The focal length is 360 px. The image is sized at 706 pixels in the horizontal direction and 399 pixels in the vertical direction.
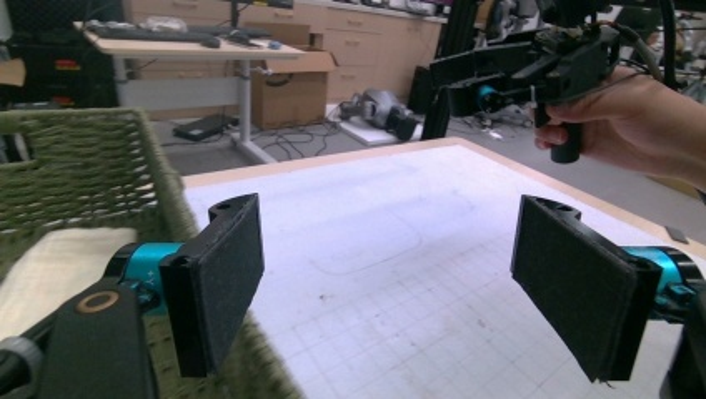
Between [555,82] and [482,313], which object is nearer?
[555,82]

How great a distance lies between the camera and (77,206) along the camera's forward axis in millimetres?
359

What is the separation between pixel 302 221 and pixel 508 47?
27.9 cm

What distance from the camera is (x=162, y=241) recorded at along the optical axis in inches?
14.03

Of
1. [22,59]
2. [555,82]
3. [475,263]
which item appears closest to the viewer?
[555,82]

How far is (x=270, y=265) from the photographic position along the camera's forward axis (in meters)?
0.360

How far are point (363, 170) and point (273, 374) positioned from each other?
47.2 centimetres

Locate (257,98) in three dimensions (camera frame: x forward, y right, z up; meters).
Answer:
(2.455, -0.653, 0.687)

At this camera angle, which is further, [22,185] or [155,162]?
[22,185]

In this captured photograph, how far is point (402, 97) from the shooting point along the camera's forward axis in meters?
3.535

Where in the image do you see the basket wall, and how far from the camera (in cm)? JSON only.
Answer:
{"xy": [82, 167], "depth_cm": 34.5}

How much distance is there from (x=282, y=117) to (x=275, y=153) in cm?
44.1

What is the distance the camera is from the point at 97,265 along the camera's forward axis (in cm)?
28.7

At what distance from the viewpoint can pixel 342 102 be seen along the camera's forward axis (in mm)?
3174

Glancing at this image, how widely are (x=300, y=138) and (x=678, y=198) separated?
8.672 ft

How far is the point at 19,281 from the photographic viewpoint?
262 millimetres

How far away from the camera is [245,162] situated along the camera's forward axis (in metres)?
2.030

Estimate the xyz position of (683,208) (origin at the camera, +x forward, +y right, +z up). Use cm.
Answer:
(234.2, 215.6, -5.8)
